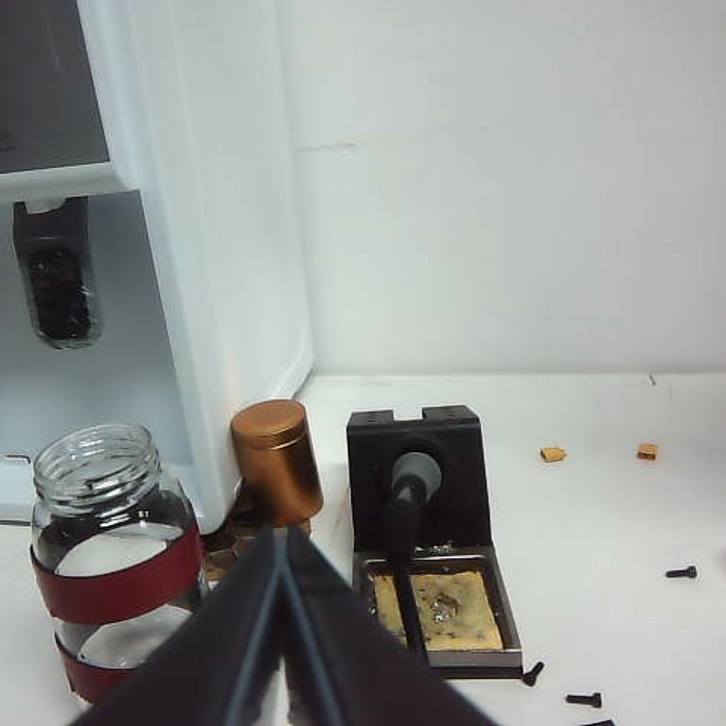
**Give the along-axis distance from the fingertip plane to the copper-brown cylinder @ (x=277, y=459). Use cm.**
~25.6 cm

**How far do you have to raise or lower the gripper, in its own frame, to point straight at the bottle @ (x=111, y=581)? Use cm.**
11.6 cm down

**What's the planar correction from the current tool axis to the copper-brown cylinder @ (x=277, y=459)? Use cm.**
1.0 cm right; 18.1 cm down

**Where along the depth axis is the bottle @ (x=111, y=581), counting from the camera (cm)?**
~24.9 cm

